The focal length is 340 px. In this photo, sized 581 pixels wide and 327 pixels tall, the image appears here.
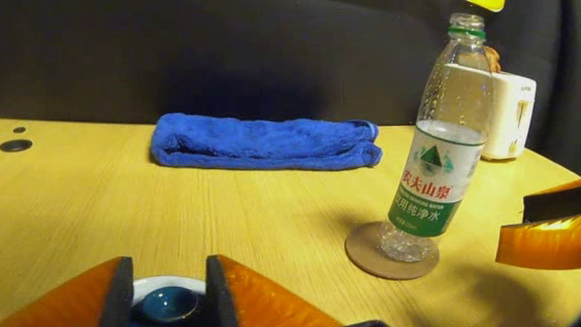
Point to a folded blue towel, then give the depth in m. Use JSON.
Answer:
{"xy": [264, 140], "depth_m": 0.485}

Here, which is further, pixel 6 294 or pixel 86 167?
pixel 86 167

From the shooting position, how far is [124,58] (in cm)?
43.3

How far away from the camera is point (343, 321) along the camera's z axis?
21.2 centimetres

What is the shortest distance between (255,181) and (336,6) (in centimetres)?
33.2

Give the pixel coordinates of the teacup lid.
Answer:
[166, 311]

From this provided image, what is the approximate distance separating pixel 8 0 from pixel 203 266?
50.5 centimetres

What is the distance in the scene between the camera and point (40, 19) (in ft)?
1.12

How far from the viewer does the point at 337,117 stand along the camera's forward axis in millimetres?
617

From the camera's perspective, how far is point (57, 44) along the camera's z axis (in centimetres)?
37.9

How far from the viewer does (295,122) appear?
57.0 cm

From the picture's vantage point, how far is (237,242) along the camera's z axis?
0.29 metres

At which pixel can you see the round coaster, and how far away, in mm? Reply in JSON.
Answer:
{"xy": [367, 254], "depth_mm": 285}

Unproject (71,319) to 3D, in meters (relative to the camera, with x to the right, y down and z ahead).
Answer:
(-0.063, 0.063, 0.081)

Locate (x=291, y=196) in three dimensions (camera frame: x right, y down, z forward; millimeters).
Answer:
(3, 43, 381)

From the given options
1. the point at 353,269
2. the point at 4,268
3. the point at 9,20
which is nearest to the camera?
the point at 4,268

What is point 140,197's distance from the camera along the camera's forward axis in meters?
0.33

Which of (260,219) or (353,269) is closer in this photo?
(353,269)

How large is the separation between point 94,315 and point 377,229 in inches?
11.09

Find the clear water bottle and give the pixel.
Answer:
[445, 145]

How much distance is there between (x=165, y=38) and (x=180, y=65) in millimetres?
55
